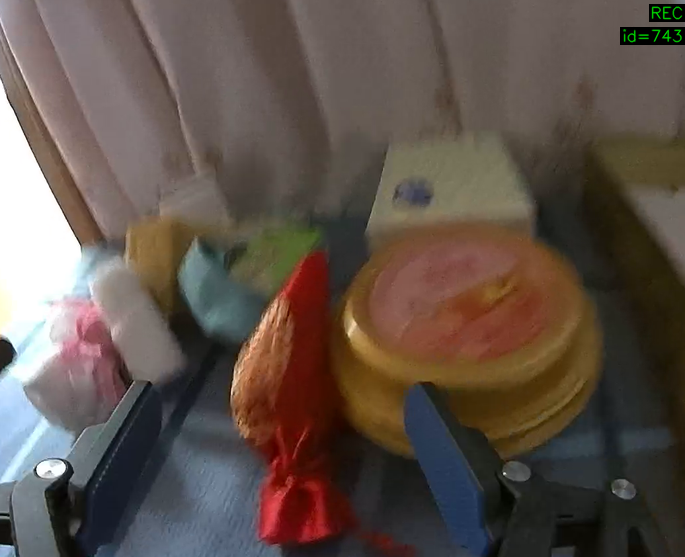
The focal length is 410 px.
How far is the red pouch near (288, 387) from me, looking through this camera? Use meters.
~0.145 m
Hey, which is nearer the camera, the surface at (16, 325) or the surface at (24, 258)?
The surface at (16, 325)
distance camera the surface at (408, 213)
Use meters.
~0.214 m
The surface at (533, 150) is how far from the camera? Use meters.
~0.279 m
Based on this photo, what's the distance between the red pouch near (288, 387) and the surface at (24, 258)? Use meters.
~1.298 m
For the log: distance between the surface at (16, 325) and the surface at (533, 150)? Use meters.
~0.495 m
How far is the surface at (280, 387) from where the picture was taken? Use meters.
~0.145 m
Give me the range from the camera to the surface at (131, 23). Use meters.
~0.249 m
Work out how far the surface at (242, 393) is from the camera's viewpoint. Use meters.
~0.156 m
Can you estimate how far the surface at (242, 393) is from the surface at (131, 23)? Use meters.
~0.298 m
